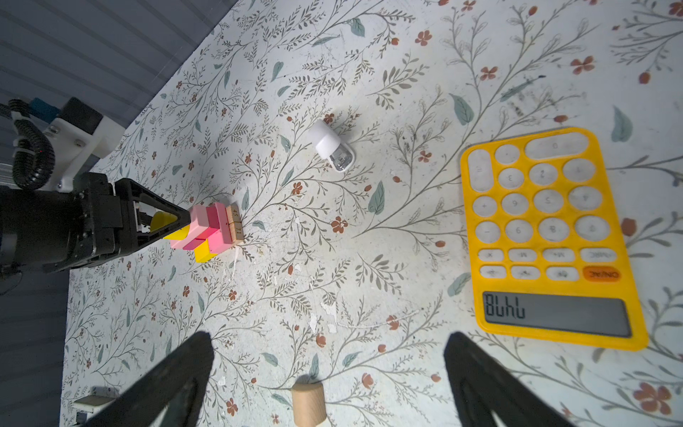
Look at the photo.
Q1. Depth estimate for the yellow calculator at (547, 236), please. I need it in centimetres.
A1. Roughly 16.9 centimetres.

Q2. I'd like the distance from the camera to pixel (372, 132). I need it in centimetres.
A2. Close to 26.6 centimetres.

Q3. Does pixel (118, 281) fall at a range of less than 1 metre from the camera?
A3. Yes

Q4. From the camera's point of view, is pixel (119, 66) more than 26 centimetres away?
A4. Yes

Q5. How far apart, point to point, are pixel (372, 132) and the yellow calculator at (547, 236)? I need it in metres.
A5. approx 0.174 metres

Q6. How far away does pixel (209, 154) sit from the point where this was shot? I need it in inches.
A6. Around 16.0 inches.

